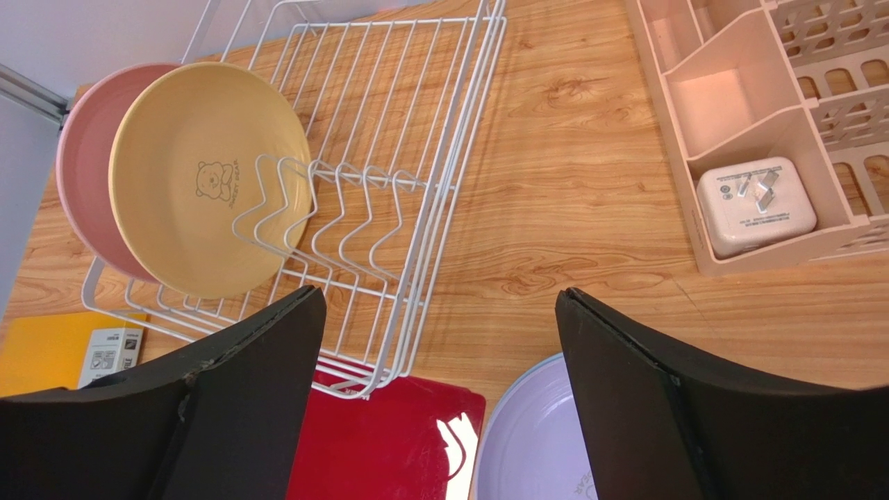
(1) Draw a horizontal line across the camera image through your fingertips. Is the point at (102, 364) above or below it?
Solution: below
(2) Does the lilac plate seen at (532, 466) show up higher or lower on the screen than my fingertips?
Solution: lower
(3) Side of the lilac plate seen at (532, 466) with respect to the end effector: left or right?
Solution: right
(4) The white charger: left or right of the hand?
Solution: right
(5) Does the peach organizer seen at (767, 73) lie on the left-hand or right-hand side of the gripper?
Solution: right
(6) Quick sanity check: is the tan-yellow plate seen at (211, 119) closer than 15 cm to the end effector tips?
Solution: no
